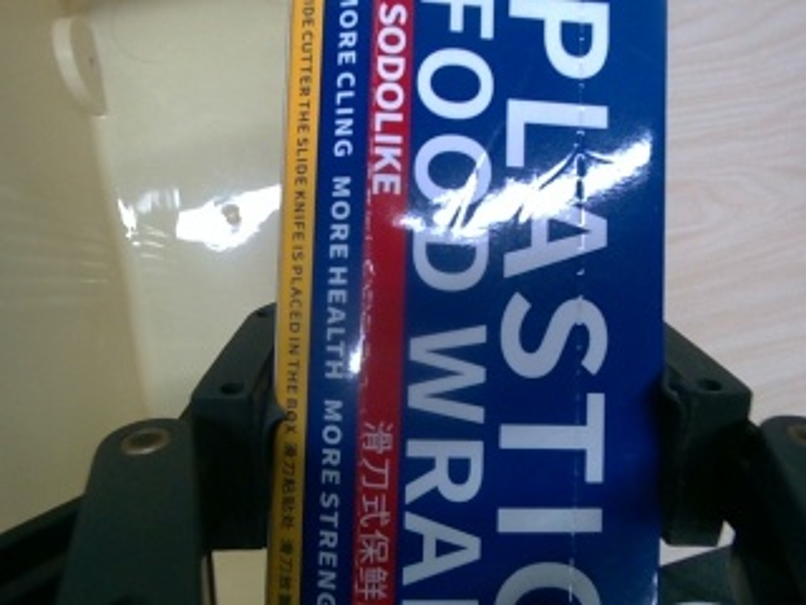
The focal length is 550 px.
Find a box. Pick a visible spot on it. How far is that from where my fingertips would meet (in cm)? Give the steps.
Where the fingertips would meet: at (439, 339), depth ≈ 11.4 cm
Box: at (472, 286), depth ≈ 7.7 cm
Forward = object depth − fingertip depth = 7.7 − 11.4 = -3.7 cm
Right of the fingertips ≈ 0.2 cm
Down from the fingertips ≈ -1.0 cm
Distance = √(forward² + right² + down²) = √((-3.7)² + 0.2² + (-1.0)²) = 3.8 cm
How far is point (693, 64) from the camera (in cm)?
37.7
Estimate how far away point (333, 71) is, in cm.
7.8
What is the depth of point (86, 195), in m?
0.302
